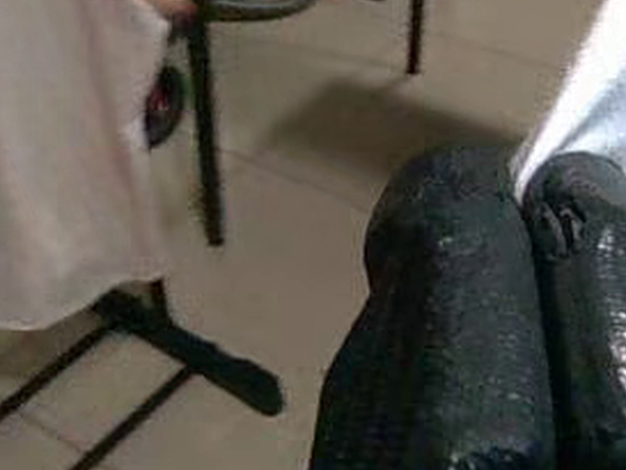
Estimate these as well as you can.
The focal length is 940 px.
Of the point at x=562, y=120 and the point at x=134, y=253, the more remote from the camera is the point at x=134, y=253.
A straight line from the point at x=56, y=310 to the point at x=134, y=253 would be 10.0 centimetres long.
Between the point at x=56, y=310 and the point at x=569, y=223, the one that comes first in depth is the point at x=569, y=223.
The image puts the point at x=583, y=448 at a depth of 6.1 centimetres.
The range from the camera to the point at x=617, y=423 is 6.0 centimetres.
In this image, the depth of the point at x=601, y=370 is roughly 6.3 centimetres.
